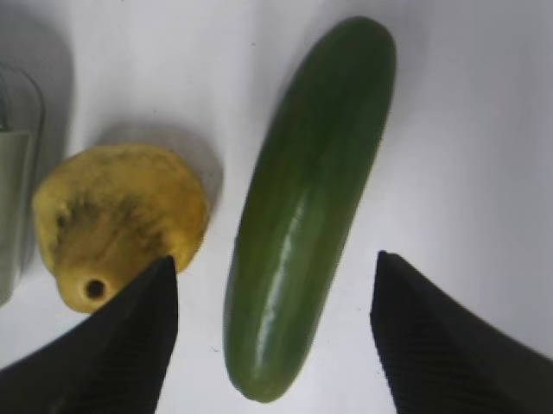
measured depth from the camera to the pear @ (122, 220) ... 16.1 cm
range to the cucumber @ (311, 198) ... 17.4 cm
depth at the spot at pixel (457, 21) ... 18.5 cm
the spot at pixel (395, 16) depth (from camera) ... 18.9 cm
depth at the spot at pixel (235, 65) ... 20.6 cm
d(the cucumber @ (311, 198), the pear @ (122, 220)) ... 7.4 cm
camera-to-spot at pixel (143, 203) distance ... 17.0 cm
